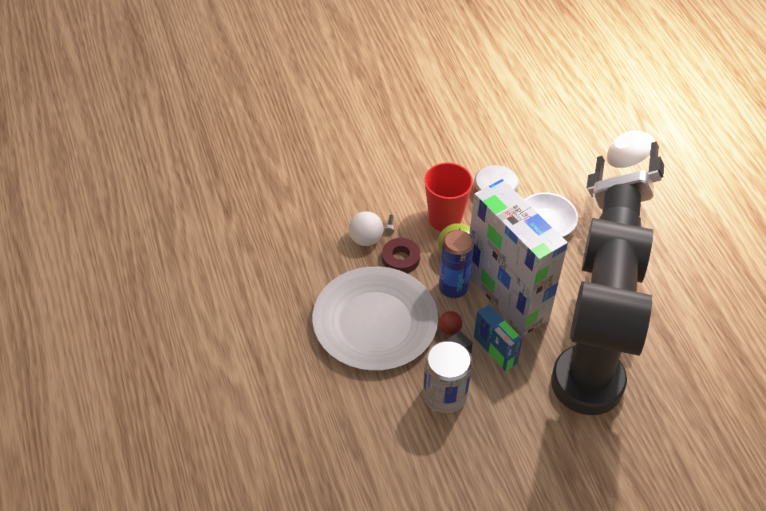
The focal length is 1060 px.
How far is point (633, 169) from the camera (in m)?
2.066
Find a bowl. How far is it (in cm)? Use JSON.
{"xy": [629, 149], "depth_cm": 192.1}
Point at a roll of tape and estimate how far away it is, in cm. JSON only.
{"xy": [401, 247], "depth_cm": 192.3}
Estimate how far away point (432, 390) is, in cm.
168.6
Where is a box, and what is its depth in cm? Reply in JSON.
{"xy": [497, 338], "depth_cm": 174.2}
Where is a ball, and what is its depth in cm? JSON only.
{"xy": [450, 322], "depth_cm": 179.3}
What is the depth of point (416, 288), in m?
1.864
